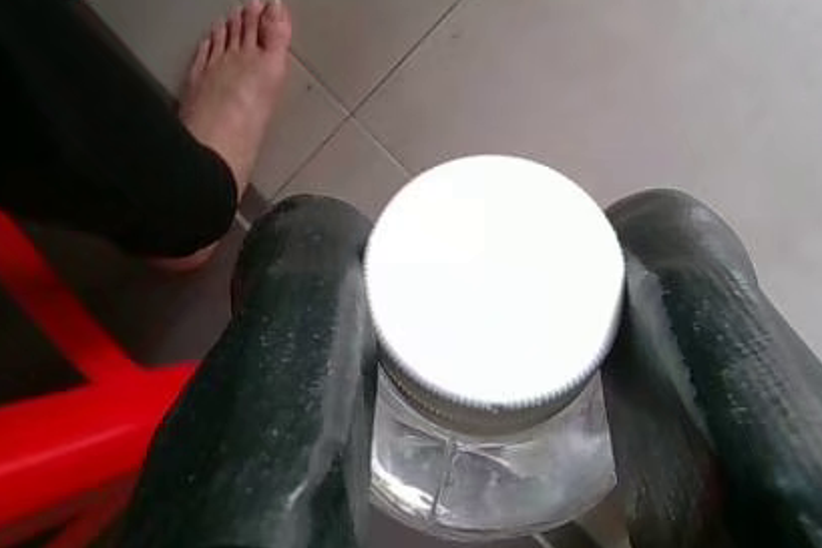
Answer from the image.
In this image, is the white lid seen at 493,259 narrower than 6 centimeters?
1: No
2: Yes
2: Yes
